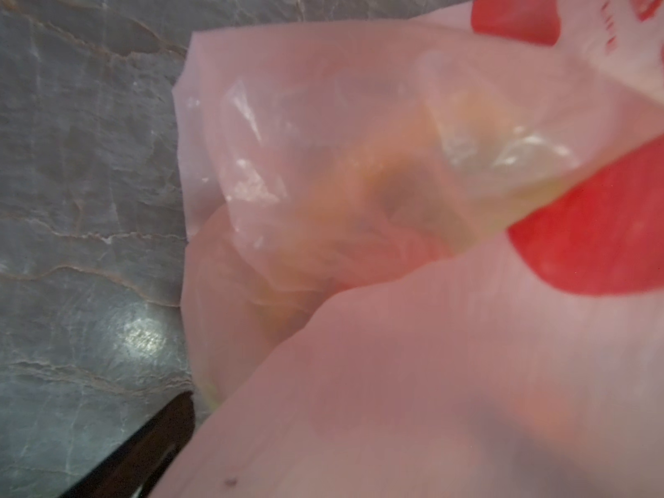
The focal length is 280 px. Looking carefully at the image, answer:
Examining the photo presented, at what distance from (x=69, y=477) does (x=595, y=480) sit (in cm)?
22.4

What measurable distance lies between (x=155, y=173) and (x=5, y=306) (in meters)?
0.080

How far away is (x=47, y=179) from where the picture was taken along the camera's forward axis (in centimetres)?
12.0

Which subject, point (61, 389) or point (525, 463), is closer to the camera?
point (525, 463)

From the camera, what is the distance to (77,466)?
12.8 cm

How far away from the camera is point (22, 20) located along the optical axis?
11.5 cm

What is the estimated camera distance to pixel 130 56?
0.410 ft

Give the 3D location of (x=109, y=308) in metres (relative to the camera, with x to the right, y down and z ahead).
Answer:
(-0.101, 0.025, 0.128)

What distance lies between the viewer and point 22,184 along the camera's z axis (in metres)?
0.118

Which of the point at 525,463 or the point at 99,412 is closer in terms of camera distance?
the point at 525,463

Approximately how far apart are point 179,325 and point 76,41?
0.408 feet

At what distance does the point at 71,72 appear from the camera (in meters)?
0.120

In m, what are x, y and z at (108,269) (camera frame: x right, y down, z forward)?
(-0.102, 0.009, 0.127)

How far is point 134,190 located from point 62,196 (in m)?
0.028

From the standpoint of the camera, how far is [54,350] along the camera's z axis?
124mm

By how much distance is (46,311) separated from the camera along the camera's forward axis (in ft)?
0.401
